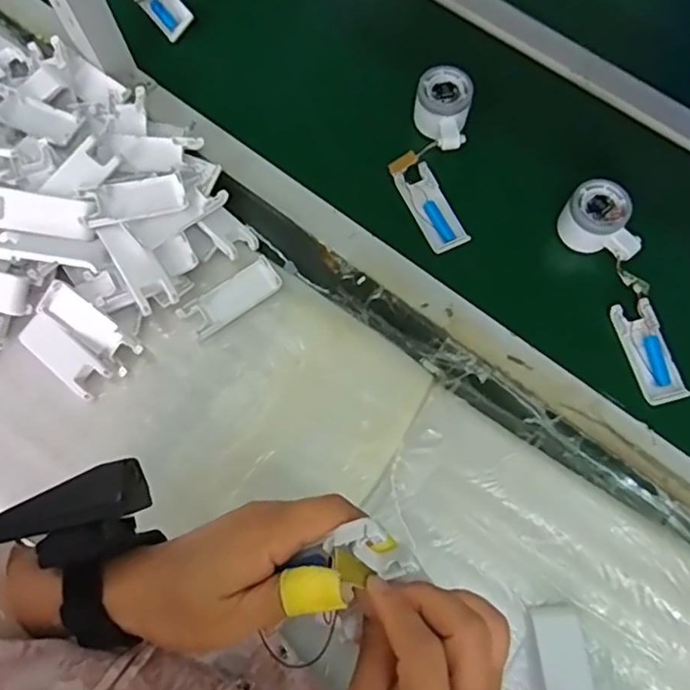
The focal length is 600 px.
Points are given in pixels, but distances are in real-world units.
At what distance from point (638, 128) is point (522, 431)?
384mm

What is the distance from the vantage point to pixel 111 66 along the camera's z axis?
67.2 cm

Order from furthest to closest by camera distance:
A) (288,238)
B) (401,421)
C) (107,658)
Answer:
(288,238) > (401,421) > (107,658)

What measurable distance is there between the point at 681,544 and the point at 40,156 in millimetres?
710

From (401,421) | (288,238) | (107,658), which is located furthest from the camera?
(288,238)

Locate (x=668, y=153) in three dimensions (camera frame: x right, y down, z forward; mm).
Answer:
(361, -214, 676)

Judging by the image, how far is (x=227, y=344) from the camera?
59.6 centimetres

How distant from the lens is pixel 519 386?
0.59 meters

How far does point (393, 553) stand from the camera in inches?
11.83

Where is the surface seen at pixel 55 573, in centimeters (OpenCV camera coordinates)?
(-14.6, 11.5, 29.9)

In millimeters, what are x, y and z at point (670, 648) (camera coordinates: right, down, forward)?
(278, 259, 505)

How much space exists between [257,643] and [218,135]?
0.51 metres

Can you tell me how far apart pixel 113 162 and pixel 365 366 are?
12.75 inches

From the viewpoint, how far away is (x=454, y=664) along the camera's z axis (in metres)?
0.27

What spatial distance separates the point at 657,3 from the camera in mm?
761

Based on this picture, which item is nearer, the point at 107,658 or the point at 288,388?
the point at 107,658

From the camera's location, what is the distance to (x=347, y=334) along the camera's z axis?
1.940ft

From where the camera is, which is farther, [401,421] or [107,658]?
[401,421]

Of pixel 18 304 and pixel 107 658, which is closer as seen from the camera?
pixel 107 658

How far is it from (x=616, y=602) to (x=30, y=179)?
0.67m

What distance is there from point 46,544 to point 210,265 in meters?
0.37

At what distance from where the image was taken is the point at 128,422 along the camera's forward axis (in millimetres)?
581

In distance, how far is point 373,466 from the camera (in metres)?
0.56
